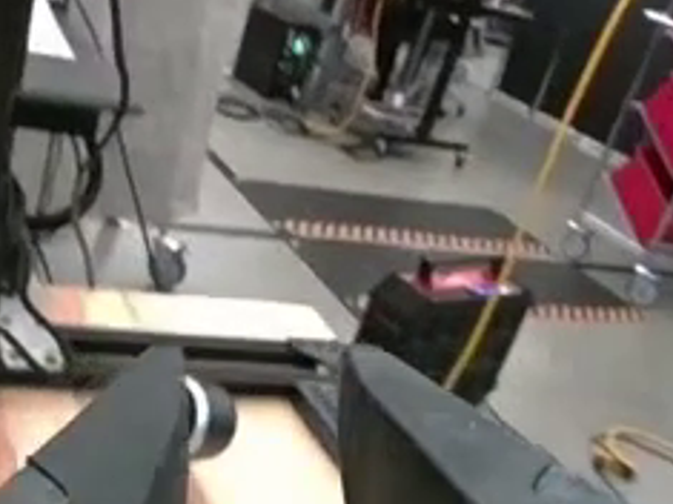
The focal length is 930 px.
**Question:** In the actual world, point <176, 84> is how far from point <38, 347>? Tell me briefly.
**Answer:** I'd say 1.9 m.

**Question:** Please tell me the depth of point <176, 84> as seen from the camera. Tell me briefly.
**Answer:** 2.6 m.

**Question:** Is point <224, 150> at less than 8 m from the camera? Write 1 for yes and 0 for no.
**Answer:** 1

